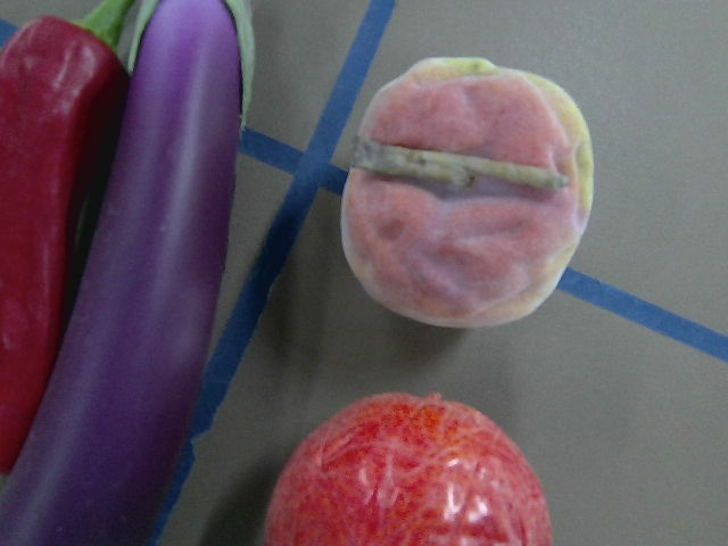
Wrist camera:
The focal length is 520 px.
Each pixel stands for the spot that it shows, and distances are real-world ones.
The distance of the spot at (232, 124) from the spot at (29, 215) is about 0.064 m.
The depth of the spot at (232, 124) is 0.168 m.
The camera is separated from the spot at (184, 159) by 0.153 m.
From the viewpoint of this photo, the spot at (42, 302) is 0.150 m away.
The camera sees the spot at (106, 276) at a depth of 0.144 m.
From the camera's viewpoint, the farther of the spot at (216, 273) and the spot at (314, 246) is the spot at (314, 246).
